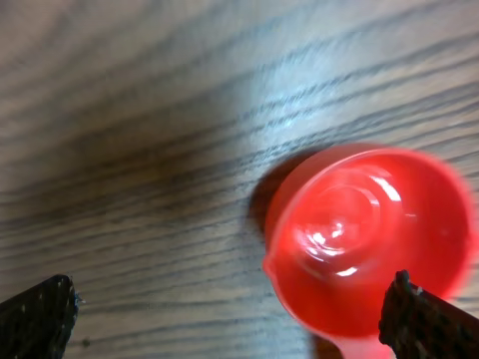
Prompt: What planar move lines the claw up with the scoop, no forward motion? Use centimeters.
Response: 5.4 centimeters right, 0.7 centimeters up

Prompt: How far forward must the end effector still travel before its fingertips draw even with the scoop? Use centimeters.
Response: ~3.4 centimeters

